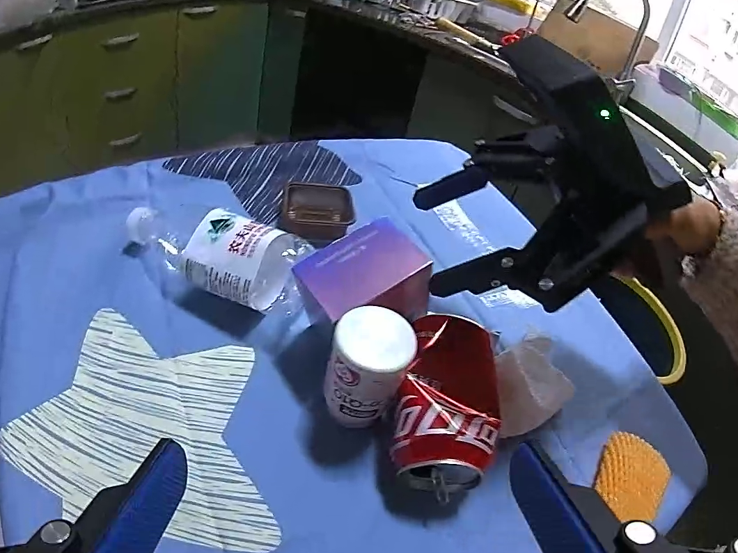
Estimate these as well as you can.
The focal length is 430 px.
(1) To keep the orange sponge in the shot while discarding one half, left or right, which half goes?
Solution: Left
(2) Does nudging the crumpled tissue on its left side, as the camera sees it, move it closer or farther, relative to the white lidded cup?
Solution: Farther
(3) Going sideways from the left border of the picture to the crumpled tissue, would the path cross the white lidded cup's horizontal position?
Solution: Yes
